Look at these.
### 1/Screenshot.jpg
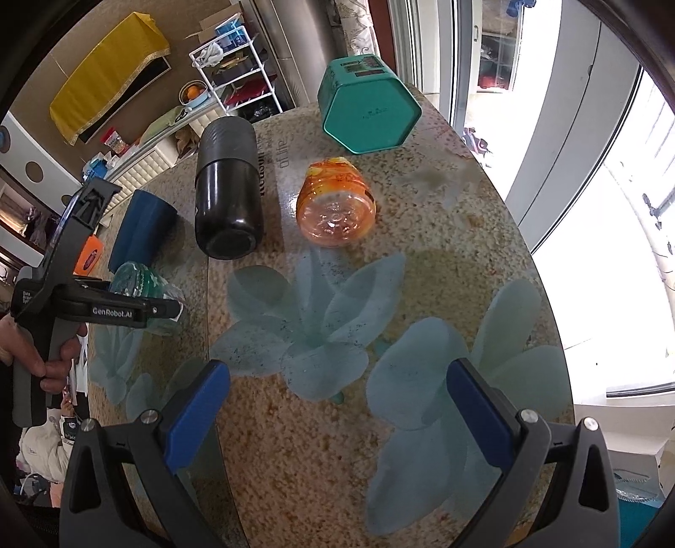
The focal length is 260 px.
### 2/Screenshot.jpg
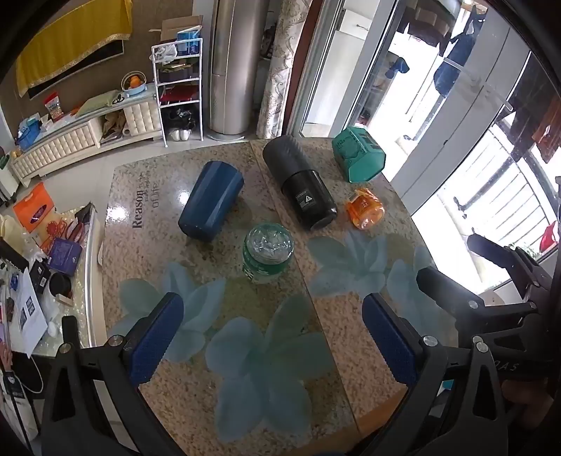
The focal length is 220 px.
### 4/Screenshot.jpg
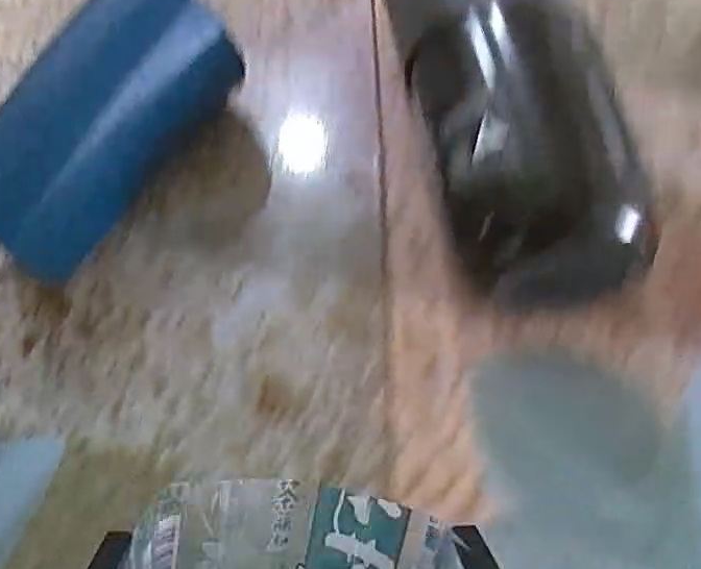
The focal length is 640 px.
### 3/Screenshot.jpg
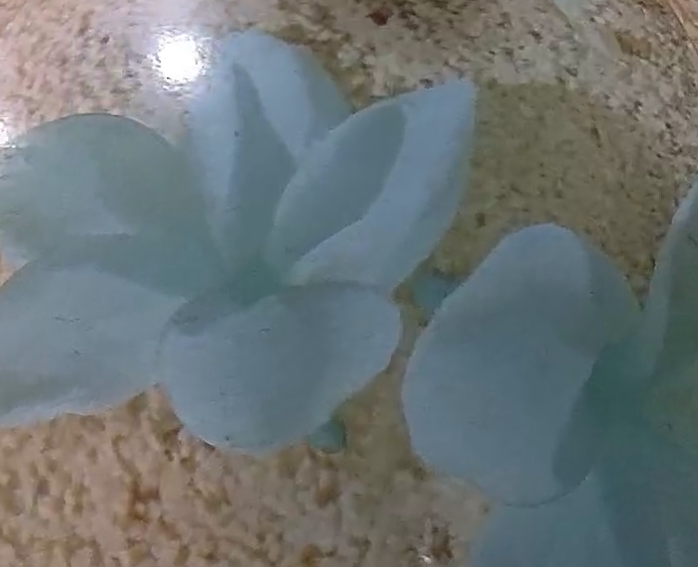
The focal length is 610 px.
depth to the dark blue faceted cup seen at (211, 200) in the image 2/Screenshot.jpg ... 11.9 inches
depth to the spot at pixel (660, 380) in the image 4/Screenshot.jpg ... 8.0 inches
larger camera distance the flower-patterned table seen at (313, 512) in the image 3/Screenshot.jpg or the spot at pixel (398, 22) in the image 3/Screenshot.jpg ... the spot at pixel (398, 22) in the image 3/Screenshot.jpg
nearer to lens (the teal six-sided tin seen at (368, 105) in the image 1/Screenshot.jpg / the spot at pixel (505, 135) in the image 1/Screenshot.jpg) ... the teal six-sided tin seen at (368, 105) in the image 1/Screenshot.jpg
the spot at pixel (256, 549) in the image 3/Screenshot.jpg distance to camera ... 6.2 inches
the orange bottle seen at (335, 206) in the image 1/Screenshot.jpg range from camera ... 7.5 inches
